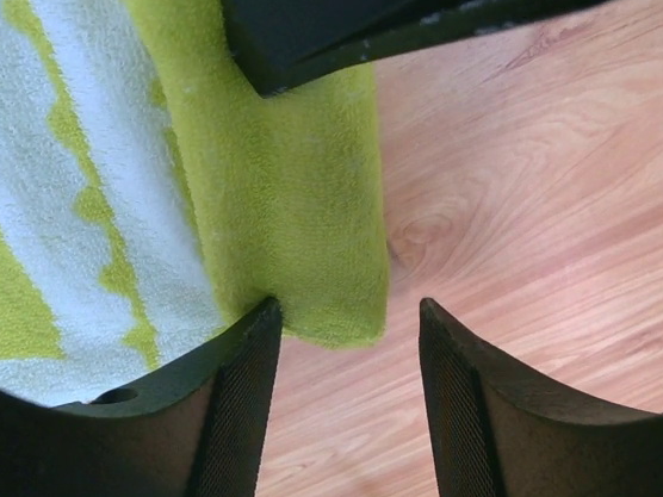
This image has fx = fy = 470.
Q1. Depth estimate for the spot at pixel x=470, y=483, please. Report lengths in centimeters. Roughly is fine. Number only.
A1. 8

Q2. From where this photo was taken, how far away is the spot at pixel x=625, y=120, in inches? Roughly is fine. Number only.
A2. 5

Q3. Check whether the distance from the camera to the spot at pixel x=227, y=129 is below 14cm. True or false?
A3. true

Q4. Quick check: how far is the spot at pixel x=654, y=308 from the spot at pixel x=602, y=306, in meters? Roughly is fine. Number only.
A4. 0.02

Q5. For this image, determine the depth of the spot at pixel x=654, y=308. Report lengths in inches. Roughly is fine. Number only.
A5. 7

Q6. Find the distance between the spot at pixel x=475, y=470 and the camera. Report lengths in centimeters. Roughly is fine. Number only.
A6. 8

